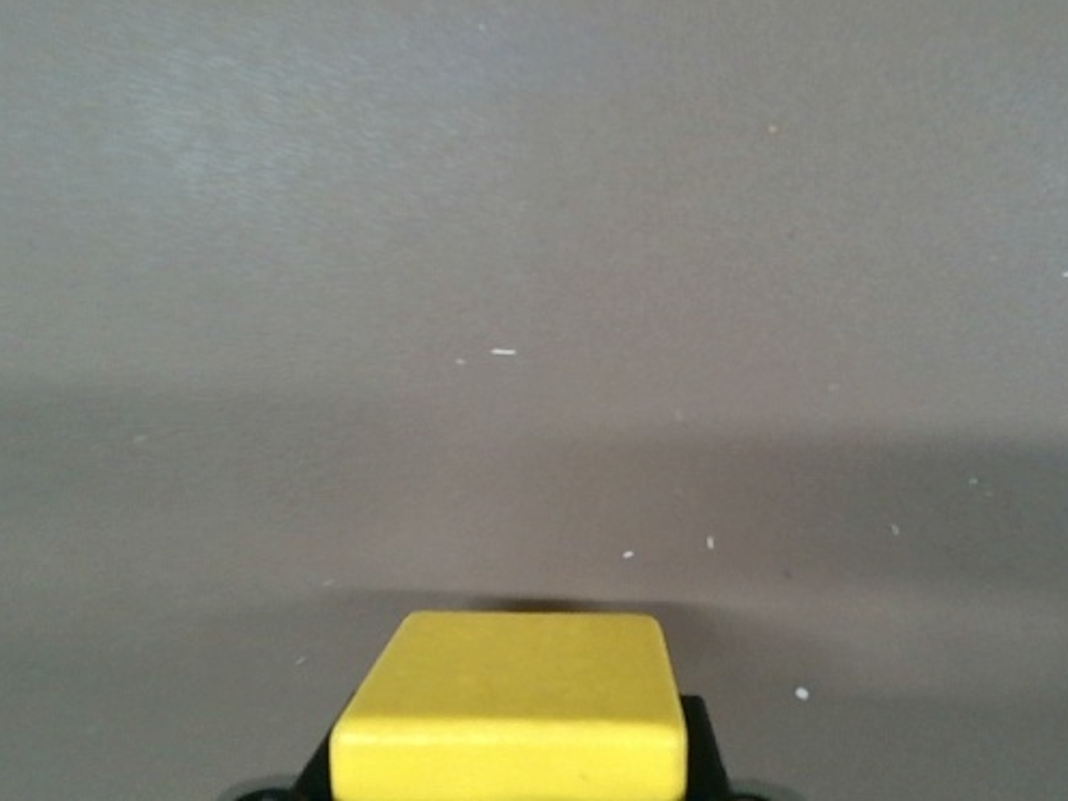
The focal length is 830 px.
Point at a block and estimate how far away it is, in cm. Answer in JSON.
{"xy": [508, 748], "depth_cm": 11.4}
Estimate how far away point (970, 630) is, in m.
0.179
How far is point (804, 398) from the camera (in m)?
0.174
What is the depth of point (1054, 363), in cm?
16.9
